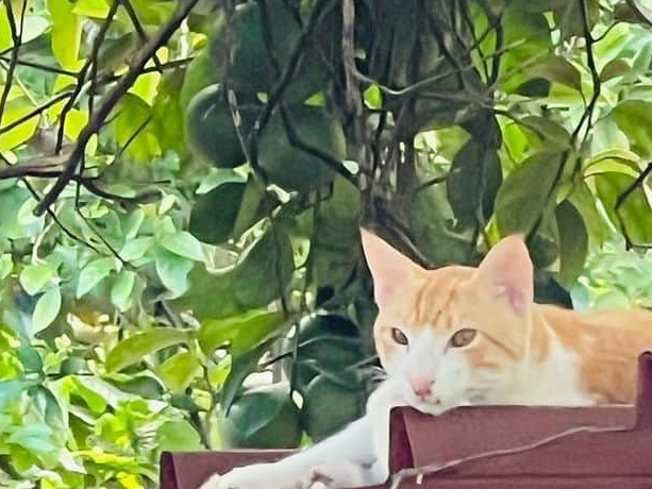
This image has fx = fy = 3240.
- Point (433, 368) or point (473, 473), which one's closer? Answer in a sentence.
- That would be point (473, 473).
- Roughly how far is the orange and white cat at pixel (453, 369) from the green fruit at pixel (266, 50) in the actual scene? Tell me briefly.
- Straight line: 0.8 ft.
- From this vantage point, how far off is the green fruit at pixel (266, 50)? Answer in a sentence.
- It's 6.9 ft away.
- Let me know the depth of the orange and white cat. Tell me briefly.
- 6.9 ft or so.
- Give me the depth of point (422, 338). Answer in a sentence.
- Its depth is about 6.9 ft.
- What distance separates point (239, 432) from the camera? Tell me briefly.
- 7.2 ft, roughly.
